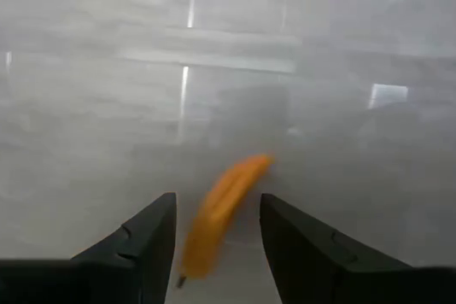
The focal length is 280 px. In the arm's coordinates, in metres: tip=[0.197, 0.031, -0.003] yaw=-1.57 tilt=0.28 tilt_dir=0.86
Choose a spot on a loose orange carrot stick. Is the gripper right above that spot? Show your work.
Loose orange carrot stick: at (223, 214)
Where the gripper would land: (220, 201)
Offset right in the picture ≈ 0.002 m
Offset up in the picture ≈ -0.006 m
Picture right, in the arm's axes = (cos(yaw), sin(yaw)) = (cos(-1.57), sin(-1.57)) = (0.001, -1.000)
Picture up, in the arm's axes = (-sin(yaw), cos(yaw)) = (1.000, 0.001)
Move = offset right · picture right + offset up · picture up = 0.002 · (0.001, -1.000) + (-0.006) · (1.000, 0.001) = (-0.006, -0.002) m
New position = tip + move = (0.197, 0.031) + (-0.006, -0.002) = (0.191, 0.029) m
Distance to move = √((-0.006)² + (-0.002)²) = 0.006 m
Lined up (within 0.02 m)? 0.006 < 0.02, so yes
